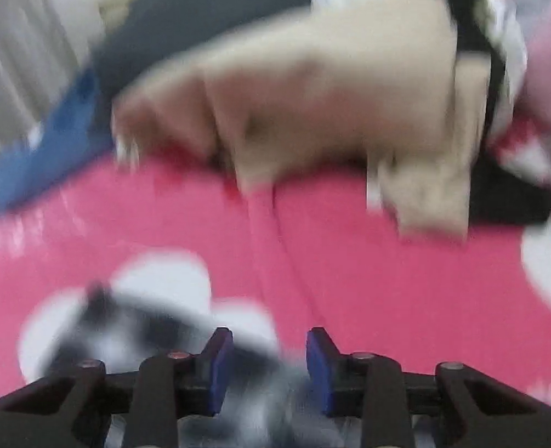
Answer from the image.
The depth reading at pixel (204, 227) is 35.3 cm.
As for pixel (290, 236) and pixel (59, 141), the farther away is pixel (59, 141).
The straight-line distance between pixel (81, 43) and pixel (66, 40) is 7.2 cm.
